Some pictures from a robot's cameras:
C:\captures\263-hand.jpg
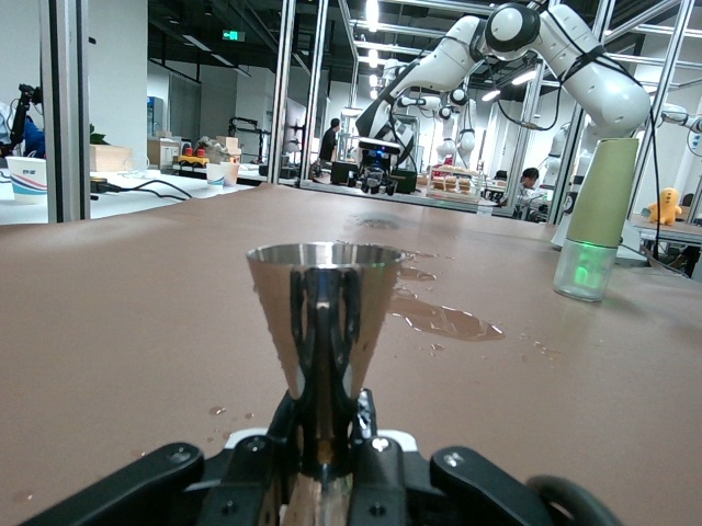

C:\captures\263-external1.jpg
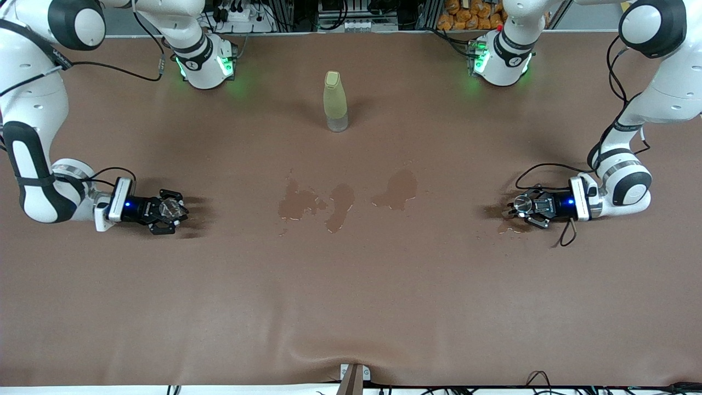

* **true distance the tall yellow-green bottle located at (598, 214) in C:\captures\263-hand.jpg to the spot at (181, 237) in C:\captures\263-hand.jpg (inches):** 24.7
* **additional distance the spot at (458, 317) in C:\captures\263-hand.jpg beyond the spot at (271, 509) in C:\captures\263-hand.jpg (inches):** 15.0
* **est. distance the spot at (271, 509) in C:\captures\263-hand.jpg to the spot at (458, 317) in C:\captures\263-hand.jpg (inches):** 16.0
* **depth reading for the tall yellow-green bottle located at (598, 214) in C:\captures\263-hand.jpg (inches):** 23.7
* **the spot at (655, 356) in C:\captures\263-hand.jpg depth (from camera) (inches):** 17.4
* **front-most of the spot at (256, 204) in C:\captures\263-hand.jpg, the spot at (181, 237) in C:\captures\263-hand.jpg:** spot at (181, 237) in C:\captures\263-hand.jpg
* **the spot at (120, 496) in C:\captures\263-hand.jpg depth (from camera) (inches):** 3.7
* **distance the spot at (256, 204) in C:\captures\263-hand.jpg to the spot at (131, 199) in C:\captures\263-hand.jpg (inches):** 12.1
